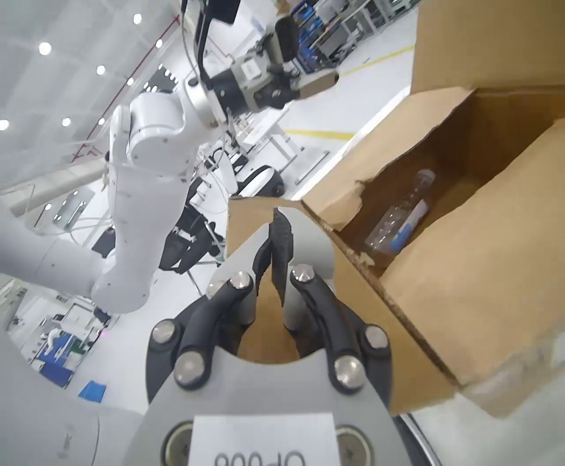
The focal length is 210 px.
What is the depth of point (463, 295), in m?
0.12
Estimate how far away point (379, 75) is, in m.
2.41
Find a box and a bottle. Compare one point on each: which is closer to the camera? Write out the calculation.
Box: pixel (477, 280), depth ≈ 11.7 cm
Bottle: pixel (391, 233), depth ≈ 30.2 cm
Comparison: 11.7 < 30.2
Closer to the camera: box
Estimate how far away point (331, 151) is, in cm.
214.0
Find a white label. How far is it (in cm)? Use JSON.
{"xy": [299, 439], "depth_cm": 4.5}
